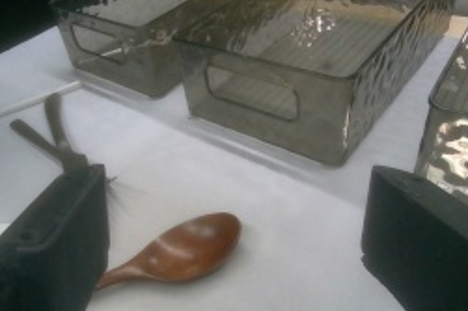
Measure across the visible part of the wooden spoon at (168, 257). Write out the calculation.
Actual span ≈ 2.8 cm
Opposite edges: (160, 238), (177, 279)
Span in the image = sqrt((177 - 160)^2 + (279 - 238)^2) = 44 px
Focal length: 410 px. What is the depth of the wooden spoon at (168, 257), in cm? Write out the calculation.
Depth = focal length * actual span / span in the image = 410 * 2.8 / 44 = 26.1 cm
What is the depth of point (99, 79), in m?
0.455
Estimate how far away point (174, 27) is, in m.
0.381
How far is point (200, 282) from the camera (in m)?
0.245
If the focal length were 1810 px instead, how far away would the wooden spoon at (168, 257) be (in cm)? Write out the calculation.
Depth = focal length * actual span / span in the image = 1810 * 2.8 / 44 = 115.2 cm
